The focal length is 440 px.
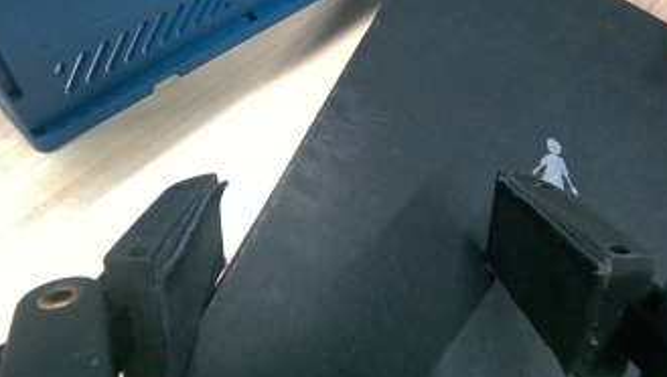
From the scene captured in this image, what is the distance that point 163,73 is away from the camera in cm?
14.1

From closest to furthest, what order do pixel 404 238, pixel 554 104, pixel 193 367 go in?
pixel 193 367, pixel 404 238, pixel 554 104

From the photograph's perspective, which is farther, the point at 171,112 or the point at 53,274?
the point at 171,112

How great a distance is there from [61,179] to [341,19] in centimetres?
12.3

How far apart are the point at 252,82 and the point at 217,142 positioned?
29mm

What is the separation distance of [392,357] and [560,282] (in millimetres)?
36

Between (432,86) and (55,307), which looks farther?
(432,86)

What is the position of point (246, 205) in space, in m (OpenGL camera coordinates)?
(-0.028, -0.005, -0.138)

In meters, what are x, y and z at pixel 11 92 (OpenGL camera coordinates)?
(-0.082, 0.024, -0.107)

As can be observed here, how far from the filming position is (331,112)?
12.6 cm

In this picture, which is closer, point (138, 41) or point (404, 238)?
point (404, 238)

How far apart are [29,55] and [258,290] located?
3.10 inches

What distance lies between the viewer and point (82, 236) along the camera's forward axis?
0.393 ft

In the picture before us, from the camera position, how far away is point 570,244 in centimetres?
7.4

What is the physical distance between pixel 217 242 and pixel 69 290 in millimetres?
34

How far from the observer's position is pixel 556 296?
7.8 cm

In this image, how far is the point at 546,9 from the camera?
18.1 cm

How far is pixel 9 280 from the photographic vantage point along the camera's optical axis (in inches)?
4.35

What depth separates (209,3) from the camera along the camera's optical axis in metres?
0.139

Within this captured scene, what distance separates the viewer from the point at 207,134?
14.4cm

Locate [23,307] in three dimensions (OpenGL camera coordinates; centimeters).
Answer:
(-4.3, -1.6, -5.9)

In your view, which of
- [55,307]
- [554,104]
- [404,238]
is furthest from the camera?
[554,104]

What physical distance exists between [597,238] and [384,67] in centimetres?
9.0
